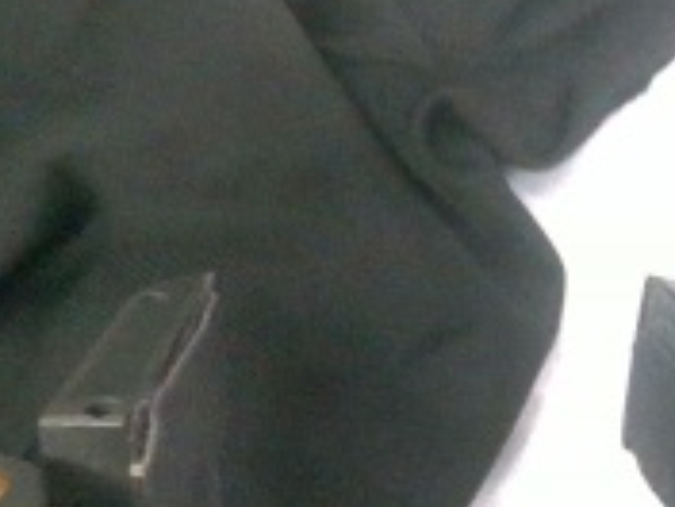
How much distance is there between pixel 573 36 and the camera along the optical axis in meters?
0.150

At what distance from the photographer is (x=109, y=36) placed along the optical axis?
0.158 meters

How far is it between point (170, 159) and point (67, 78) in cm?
2.7

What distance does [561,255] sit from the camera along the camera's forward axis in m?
0.145

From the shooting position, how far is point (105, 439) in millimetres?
69

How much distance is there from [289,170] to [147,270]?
1.21 inches

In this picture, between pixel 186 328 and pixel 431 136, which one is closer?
pixel 186 328

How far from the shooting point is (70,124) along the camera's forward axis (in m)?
0.153

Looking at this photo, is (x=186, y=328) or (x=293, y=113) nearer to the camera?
(x=186, y=328)

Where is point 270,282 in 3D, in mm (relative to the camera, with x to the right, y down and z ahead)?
(-12, 5, 147)

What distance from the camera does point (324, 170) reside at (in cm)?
15.2

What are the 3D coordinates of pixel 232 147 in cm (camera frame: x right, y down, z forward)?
(-1.9, -1.9, 15.0)

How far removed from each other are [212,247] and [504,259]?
0.051m

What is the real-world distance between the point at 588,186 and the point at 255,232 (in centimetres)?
6.0

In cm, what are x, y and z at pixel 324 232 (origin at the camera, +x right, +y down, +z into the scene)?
(-0.2, -0.4, 14.9)

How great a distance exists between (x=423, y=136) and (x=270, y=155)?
0.091 ft

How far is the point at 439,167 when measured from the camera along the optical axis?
0.488ft

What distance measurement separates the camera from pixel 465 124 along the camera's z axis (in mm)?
150

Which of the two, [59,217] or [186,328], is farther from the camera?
[59,217]

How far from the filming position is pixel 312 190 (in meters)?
0.151
